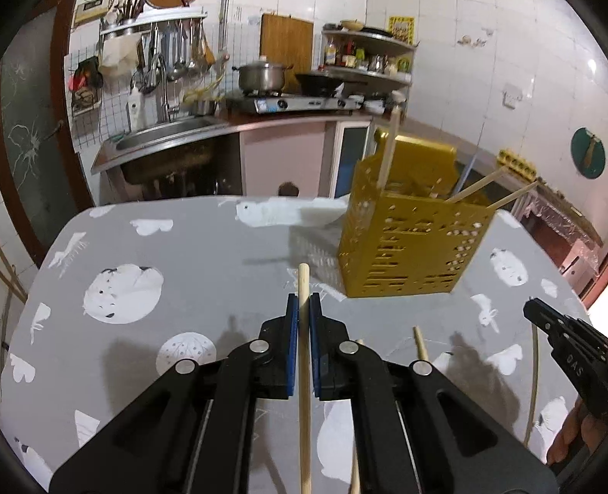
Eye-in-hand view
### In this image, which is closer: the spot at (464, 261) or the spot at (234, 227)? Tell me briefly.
The spot at (464, 261) is closer.

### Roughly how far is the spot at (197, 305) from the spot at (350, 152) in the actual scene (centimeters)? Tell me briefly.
That's roughly 140.9 cm.

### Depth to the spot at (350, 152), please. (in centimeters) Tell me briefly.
Depth: 140.7 cm.

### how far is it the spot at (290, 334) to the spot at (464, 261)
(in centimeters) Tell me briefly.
Around 24.9 cm.

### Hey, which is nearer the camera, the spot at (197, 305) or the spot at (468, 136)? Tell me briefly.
The spot at (197, 305) is the nearer one.

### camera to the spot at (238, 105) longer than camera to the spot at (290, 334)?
Yes.

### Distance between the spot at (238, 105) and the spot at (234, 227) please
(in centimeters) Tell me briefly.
Roughly 99.2 cm in a straight line.

